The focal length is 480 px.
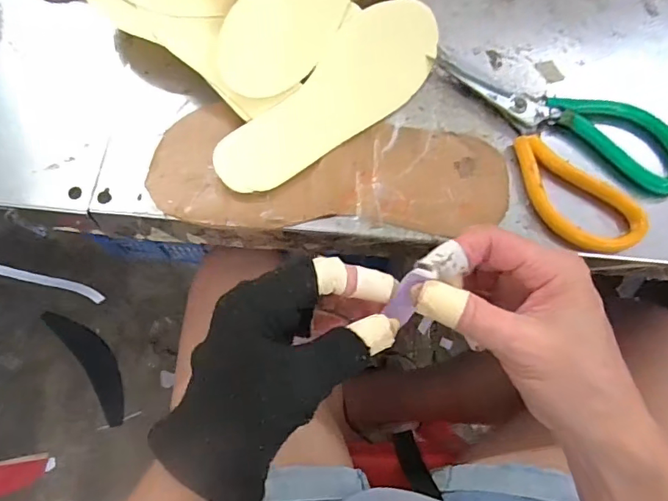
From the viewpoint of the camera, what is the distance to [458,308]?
0.238m

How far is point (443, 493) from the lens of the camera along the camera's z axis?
0.438 m

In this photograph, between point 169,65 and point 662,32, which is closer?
point 169,65

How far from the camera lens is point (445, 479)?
1.468ft

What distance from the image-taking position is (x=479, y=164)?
35.1cm

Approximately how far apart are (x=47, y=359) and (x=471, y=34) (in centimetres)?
102.3

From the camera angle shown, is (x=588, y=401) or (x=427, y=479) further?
(x=427, y=479)

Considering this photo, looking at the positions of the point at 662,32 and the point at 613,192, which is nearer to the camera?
the point at 613,192

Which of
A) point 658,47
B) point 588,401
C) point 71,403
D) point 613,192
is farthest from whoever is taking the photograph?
point 71,403

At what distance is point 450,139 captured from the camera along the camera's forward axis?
35.8 cm

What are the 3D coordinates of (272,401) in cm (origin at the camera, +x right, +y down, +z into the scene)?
(-2.7, 6.7, 21.0)

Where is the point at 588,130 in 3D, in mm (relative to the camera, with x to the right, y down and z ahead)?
(181, -85, 361)

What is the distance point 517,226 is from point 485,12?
0.186 meters

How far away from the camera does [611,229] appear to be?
348 millimetres

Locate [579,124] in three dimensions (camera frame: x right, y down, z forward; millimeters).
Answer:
(175, -90, 362)

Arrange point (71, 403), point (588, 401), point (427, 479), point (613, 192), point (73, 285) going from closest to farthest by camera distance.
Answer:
point (588, 401) → point (613, 192) → point (427, 479) → point (73, 285) → point (71, 403)

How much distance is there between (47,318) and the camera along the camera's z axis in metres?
1.000

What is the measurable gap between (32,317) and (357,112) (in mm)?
951

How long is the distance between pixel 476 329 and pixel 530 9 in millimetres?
301

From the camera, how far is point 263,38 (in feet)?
1.134

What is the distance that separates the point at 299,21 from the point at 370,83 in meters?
0.067

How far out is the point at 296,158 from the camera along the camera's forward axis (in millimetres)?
349

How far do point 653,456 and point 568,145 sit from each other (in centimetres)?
22.3
